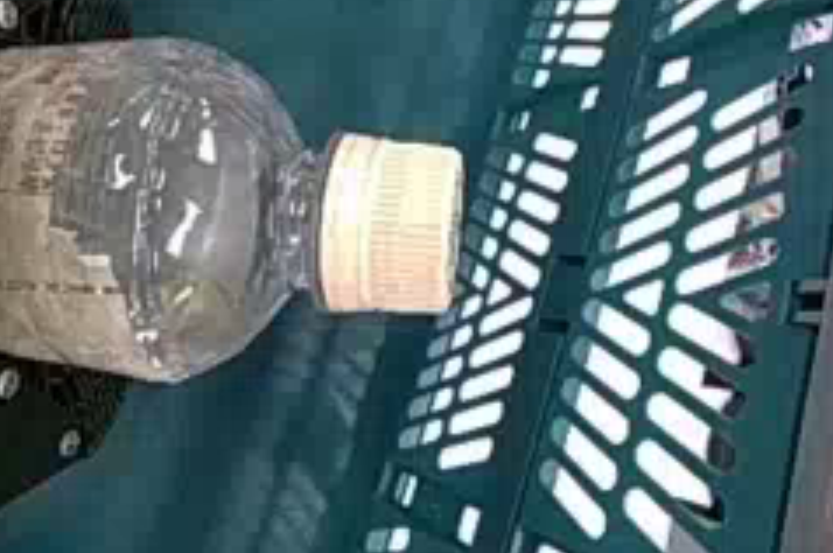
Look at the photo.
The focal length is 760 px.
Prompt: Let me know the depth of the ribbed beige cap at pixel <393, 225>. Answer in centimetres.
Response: That's 13.6 cm.

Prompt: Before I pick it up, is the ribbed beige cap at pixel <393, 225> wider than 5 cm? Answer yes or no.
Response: No

